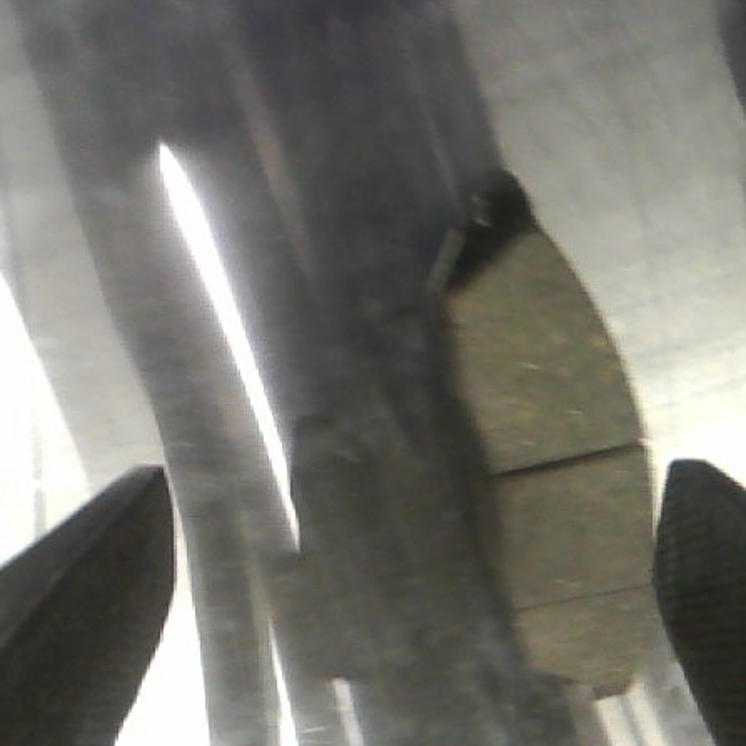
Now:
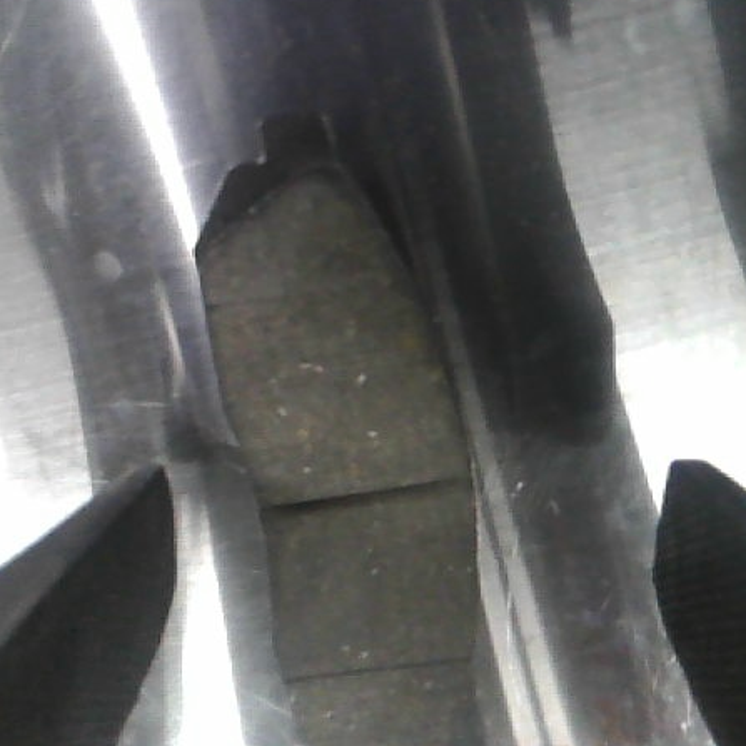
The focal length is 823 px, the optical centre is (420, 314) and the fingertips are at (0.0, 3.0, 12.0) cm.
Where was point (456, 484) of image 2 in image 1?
[637, 447]
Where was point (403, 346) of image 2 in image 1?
[593, 345]
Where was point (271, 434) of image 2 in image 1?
[500, 417]
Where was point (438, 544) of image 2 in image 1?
[624, 494]
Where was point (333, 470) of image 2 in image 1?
[546, 442]
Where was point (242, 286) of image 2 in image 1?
[480, 310]
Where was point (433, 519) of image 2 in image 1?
[620, 475]
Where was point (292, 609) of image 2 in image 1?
[519, 552]
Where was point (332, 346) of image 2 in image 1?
[543, 349]
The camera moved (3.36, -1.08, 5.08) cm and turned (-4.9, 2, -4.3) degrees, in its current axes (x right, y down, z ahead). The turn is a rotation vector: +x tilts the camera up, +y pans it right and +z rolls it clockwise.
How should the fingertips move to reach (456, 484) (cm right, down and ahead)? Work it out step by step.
Same point in image 1: (637, 447)
Lens distortion: small
Without the rotation = (637, 447) rotated by (4.9, -2, 4.3) degrees = (597, 389)
Parallax in x = 597 - 456 = 141 px
Pixels from centre = 597 - 420 = 177 px
Depth = (focal length × move right - pixels from centre × move ahead) / parallax = (823 × 3.36 - 177 × 5.08) / 141 = (2765.28 - 899.16) / 141 = 1866.12 / 141 = 13.2 cm
Right of the camera = (x - centre x) × depth / focal length = (456 - 420) × 13.2 / 823 = 0.6 cm
Down from the camera = (y - centre y) × depth / focal length = (484 - 314) × 13.2 / 823 = 2.7 cm
From the fingertips = (right, down, depth) - fingertips = (0.6, 2.7, 13.2) - (0.0, 3.0, 12.0) = (0.6, -0.3, 1.2) cm
Would closing now pinch that exact spot? maybe
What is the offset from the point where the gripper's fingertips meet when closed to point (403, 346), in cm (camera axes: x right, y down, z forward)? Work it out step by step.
Same point in image 1: (593, 345)
Lens distortion: small
Without the rotation = (593, 345) rotated by (4.9, -2, 4.3) degrees = (563, 286)
Parallax in x = 563 - 403 = 160 px
Pixels from centre = 563 - 420 = 143 px
Depth = (focal length × move right - pixels from centre × move ahead) / parallax = (823 × 3.36 - 143 × 5.08) / 160 = (2765.28 - 726.44) / 160 = 2038.84 / 160 = 12.7 cm
Right of the camera = (x - centre x) × depth / focal length = (403 - 420) × 12.7 / 823 = -0.3 cm
Down from the camera = (y - centre y) × depth / focal length = (346 - 314) × 12.7 / 823 = 0.5 cm
From the fingertips = (right, down, depth) - fingertips = (-0.3, 0.5, 12.7) - (0.0, 3.0, 12.0) = (-0.3, -2.5, 0.7) cm
Would closing now pinch that exact spot? no
